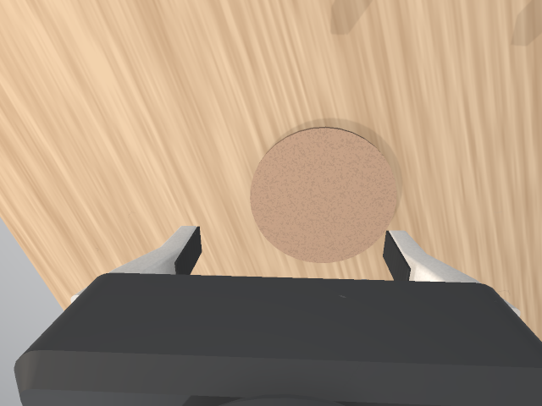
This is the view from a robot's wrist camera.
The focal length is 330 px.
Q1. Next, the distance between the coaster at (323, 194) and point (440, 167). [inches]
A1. 2.7 in

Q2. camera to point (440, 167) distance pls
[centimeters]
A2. 18.5 cm

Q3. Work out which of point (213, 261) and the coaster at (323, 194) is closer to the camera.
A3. the coaster at (323, 194)

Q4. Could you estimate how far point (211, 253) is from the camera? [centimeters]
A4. 22.4 cm

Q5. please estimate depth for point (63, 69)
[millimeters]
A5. 188 mm

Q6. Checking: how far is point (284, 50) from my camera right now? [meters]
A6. 0.171 m

